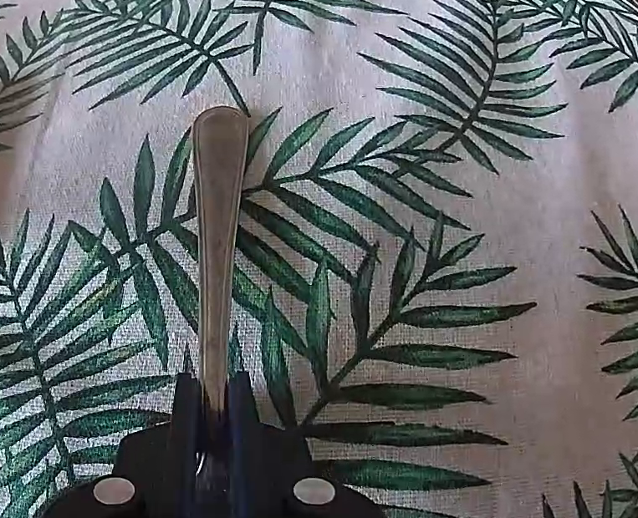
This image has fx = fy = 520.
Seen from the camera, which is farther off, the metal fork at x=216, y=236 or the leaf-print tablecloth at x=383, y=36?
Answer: The leaf-print tablecloth
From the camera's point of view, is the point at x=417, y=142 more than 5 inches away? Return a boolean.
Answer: True
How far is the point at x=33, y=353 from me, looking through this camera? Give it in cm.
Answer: Approximately 13.0 centimeters
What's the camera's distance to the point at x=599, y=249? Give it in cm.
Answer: Approximately 15.0 centimeters
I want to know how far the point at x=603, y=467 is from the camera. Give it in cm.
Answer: Approximately 11.9 centimeters
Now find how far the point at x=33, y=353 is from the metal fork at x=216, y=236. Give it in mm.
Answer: Approximately 64 millimeters
